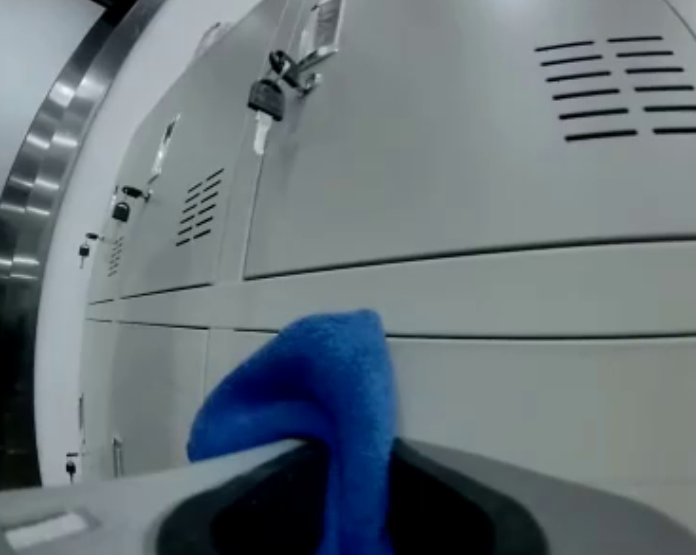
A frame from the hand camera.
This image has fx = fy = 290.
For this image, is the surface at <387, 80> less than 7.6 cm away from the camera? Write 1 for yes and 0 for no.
0
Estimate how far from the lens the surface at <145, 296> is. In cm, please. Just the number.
27.5
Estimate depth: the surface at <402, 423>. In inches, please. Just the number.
4.0
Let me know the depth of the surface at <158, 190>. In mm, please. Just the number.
329
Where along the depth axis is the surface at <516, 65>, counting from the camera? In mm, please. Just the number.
109
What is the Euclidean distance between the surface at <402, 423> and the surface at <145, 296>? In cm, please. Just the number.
30.0
